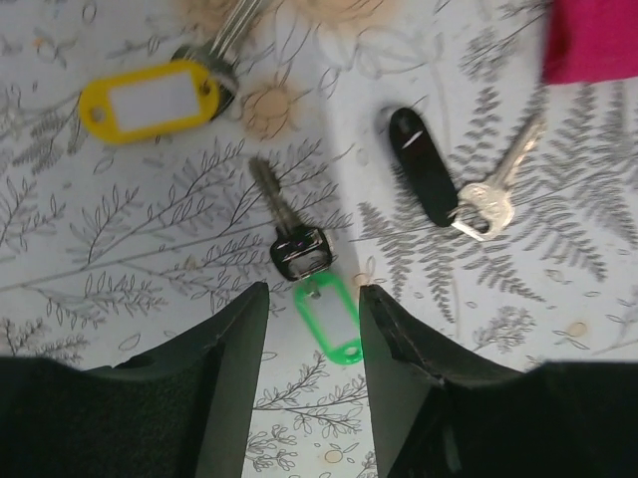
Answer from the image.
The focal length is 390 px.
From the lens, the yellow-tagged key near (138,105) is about 5.3 in away.
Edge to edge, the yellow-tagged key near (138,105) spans 0.9 in.
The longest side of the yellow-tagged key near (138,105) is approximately 1.9 in.
